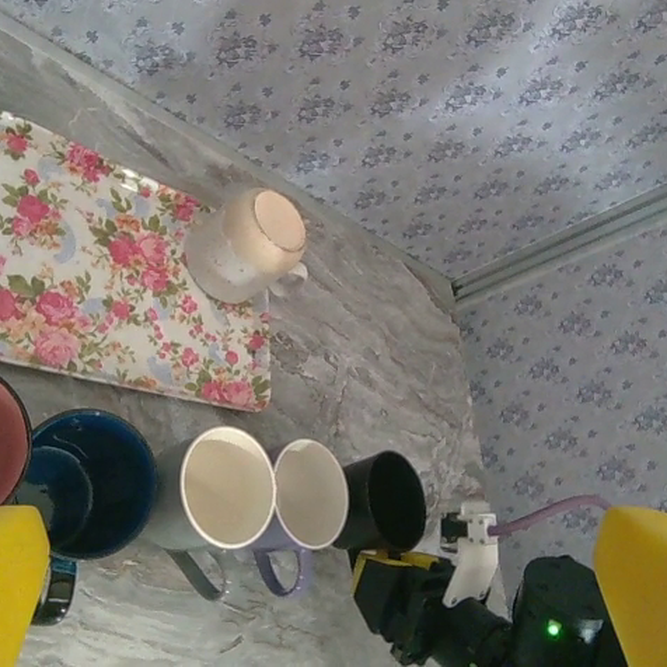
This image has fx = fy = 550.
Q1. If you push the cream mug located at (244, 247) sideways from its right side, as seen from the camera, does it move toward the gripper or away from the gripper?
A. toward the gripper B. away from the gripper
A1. B

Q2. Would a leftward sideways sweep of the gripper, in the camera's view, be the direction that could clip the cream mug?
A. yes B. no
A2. A

